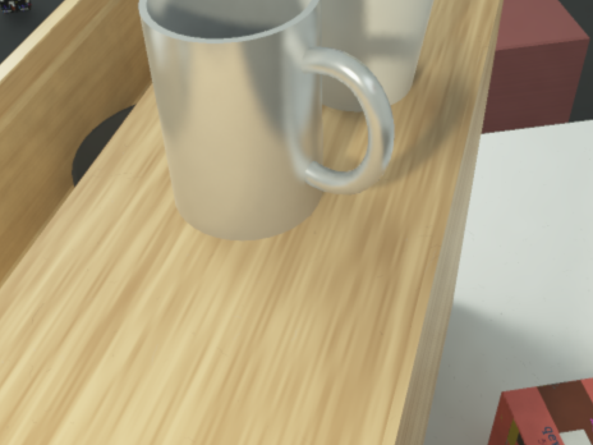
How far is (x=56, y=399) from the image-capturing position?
28.2 centimetres

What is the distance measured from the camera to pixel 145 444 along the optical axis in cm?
26.8

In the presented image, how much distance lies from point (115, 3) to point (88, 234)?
0.289m

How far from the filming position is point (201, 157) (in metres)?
0.311

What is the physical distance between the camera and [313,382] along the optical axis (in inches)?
11.25

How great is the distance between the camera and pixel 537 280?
0.824 m

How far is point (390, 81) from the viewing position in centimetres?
39.4

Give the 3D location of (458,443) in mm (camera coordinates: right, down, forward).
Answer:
(140, 193, 690)

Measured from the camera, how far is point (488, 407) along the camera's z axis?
0.716 m

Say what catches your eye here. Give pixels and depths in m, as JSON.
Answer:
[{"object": "mug", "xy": [251, 95], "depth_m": 0.288}]

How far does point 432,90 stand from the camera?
417 millimetres

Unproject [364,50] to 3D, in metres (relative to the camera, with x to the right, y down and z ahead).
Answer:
(0.032, -0.082, 0.374)

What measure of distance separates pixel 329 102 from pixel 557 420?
0.308m

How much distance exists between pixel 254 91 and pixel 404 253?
0.097 m
